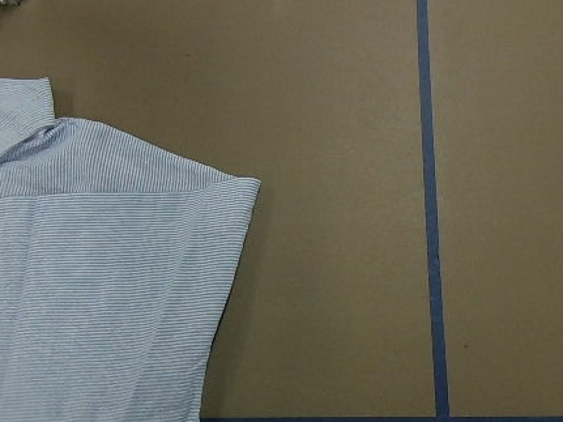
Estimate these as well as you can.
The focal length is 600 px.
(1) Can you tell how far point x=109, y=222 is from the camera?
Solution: 506 mm
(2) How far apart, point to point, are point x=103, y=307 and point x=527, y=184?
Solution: 357 mm
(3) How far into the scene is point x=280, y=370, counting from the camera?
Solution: 452 mm
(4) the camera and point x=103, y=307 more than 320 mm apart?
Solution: yes
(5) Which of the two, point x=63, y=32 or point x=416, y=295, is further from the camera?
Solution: point x=63, y=32
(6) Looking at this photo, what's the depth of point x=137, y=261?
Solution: 492 mm
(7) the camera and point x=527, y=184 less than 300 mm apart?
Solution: no
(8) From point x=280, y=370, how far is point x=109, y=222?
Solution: 186 mm
